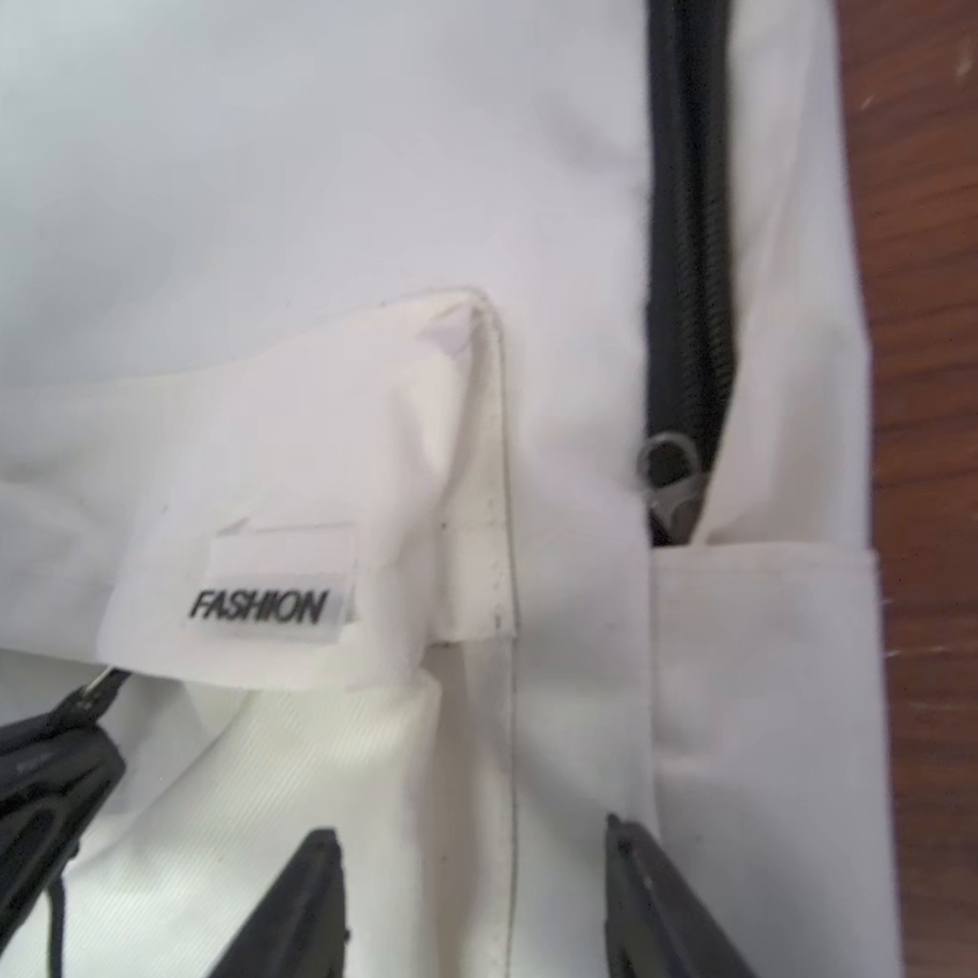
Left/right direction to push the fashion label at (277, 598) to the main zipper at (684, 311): right.
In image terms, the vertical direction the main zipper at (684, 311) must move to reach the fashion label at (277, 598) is down.
